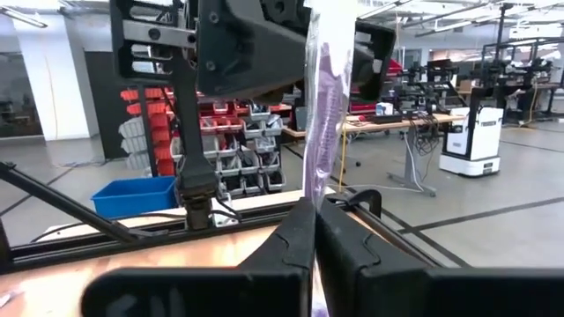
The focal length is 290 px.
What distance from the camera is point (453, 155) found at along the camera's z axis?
3.30 m

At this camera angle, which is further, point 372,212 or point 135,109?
point 135,109

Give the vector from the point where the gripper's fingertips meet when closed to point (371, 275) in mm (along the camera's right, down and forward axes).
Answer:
(6, 3, -55)

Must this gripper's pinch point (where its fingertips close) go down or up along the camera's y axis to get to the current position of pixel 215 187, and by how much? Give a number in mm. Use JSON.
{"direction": "down", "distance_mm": 39}

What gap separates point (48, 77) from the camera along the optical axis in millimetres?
4490

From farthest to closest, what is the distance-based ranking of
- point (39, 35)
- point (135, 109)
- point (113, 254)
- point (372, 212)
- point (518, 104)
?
point (518, 104) → point (39, 35) → point (135, 109) → point (372, 212) → point (113, 254)

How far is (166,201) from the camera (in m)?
2.05

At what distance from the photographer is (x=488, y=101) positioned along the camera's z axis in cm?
319.2

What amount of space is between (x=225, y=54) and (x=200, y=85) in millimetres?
22

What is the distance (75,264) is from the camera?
1.770 feet

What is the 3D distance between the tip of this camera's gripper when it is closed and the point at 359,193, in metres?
0.64

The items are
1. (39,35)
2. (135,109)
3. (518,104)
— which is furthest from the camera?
(518,104)

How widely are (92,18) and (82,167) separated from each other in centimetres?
244.9

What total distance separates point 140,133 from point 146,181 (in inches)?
17.17

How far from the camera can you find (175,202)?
220.2 centimetres

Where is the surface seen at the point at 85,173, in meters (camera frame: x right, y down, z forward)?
(-2.662, 0.188, 3.800)

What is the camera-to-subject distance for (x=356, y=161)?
13.146 ft

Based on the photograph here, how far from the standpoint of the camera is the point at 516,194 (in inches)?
107.26

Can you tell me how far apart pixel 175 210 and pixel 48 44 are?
5342 mm

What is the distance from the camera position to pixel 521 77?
3.44m

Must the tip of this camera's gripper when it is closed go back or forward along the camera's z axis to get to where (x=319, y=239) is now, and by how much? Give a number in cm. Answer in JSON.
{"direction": "back", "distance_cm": 2.2}

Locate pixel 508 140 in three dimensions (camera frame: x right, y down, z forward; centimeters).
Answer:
(378.1, -32.8, 472.5)

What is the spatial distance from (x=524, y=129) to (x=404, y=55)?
9.162 feet

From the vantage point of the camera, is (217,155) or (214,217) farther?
(217,155)

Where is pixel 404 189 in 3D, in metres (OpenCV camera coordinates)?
(1.269, 0.312, 2.966)

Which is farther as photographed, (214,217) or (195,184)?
(214,217)

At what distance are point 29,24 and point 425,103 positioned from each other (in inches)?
223.02
